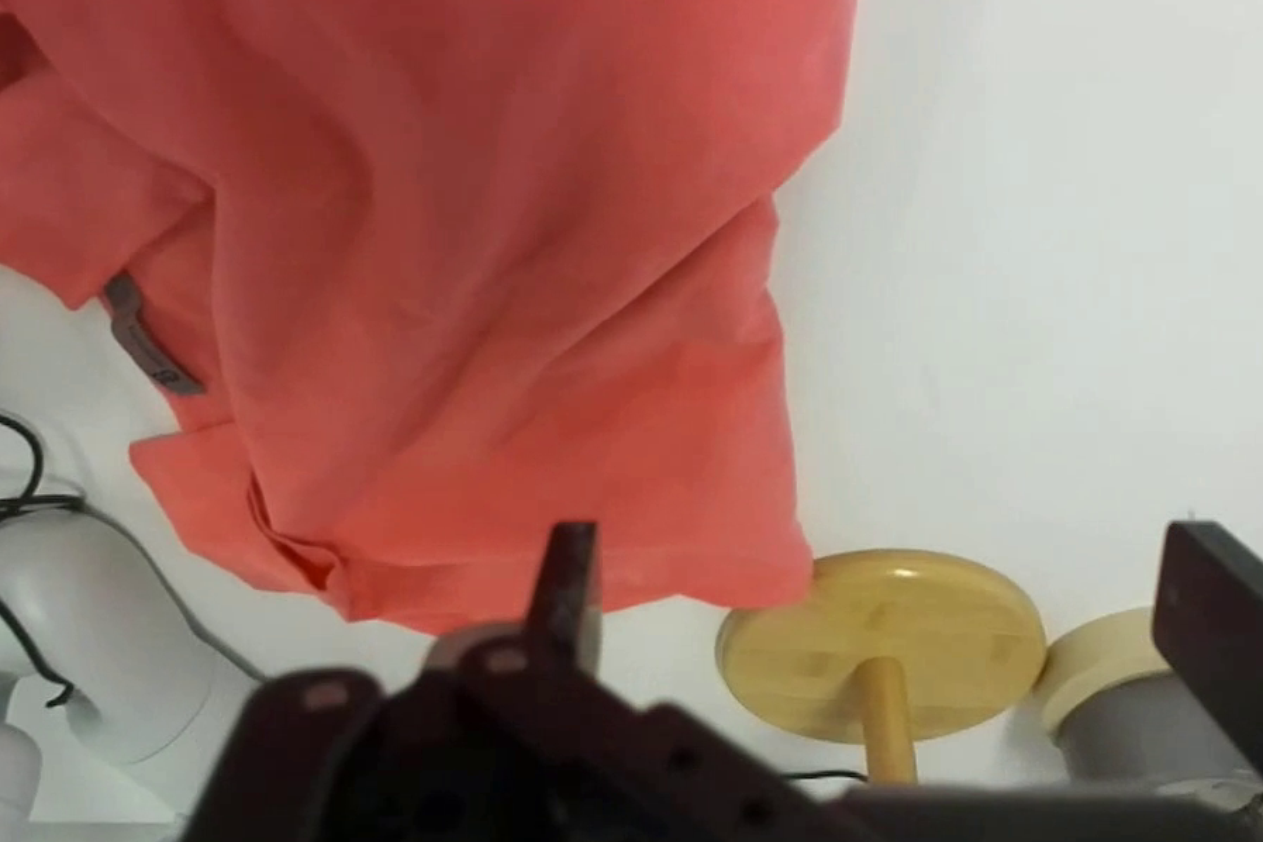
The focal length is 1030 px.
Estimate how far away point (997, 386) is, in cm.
39.8
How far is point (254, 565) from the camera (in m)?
0.445
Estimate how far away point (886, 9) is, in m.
0.296
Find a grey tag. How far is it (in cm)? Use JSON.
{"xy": [123, 292], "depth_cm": 36.8}
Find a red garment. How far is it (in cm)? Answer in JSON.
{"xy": [435, 327], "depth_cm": 35.3}
